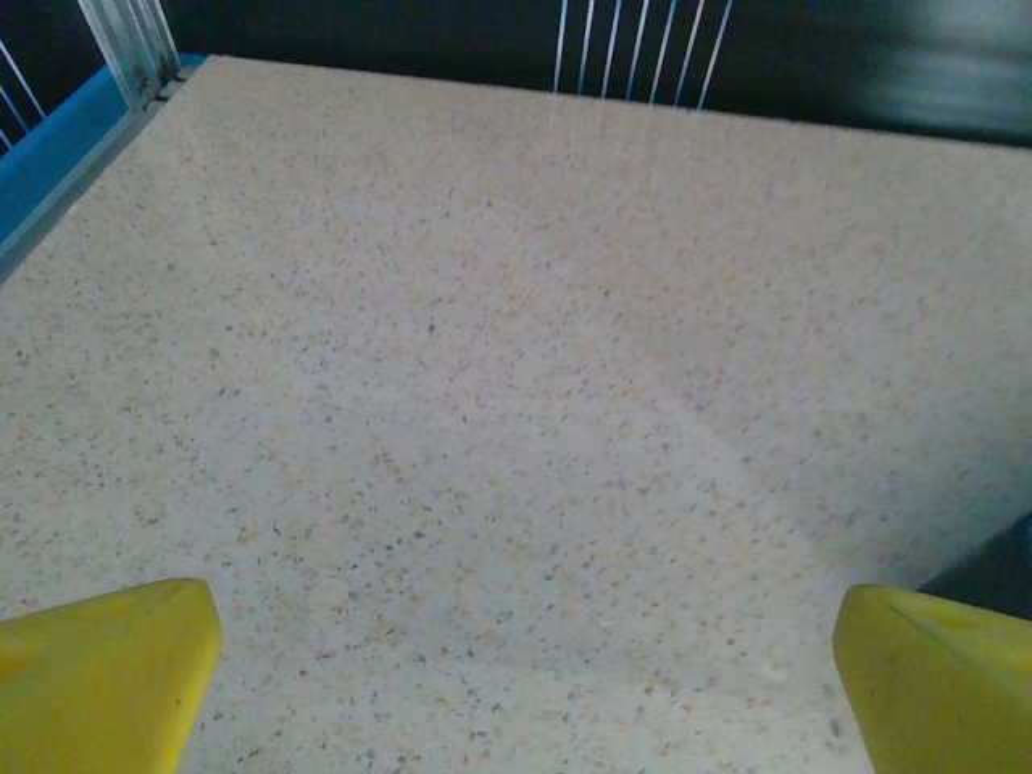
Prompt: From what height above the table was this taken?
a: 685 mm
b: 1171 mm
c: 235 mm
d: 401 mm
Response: c: 235 mm

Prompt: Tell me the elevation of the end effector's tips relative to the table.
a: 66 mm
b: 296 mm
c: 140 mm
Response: c: 140 mm

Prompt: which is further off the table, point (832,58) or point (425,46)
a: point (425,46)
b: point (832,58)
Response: b: point (832,58)

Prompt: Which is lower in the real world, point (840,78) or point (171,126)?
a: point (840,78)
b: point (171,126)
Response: b: point (171,126)

